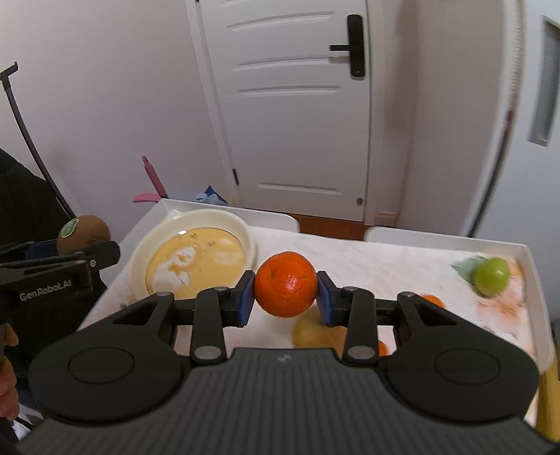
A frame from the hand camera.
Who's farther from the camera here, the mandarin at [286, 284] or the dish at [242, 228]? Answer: The dish, by depth.
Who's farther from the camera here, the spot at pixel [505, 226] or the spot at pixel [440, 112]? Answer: The spot at pixel [440, 112], by depth.
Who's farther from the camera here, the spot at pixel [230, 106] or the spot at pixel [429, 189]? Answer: The spot at pixel [230, 106], by depth.
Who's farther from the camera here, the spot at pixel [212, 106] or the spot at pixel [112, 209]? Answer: The spot at pixel [212, 106], by depth.
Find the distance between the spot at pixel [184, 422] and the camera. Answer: It's about 1.3 inches away.
